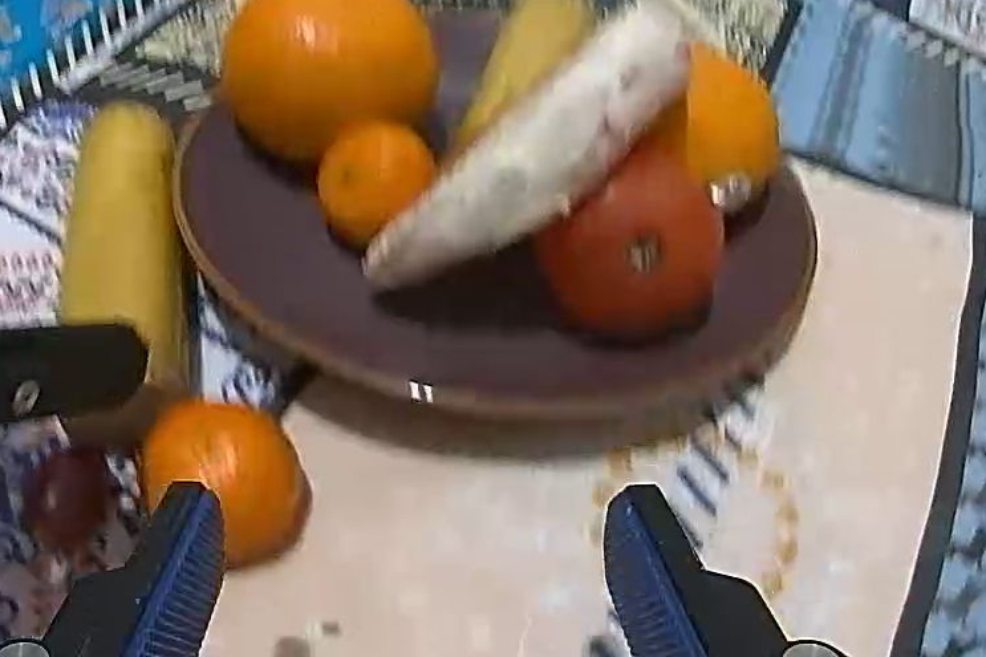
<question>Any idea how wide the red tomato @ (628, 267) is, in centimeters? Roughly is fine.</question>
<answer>5 centimeters.</answer>
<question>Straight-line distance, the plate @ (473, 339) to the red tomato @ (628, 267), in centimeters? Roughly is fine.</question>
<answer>5 centimeters.</answer>
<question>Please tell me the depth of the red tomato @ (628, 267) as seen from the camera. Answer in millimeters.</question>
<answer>187 millimeters.</answer>
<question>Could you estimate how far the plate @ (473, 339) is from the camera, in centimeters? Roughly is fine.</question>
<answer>21 centimeters.</answer>
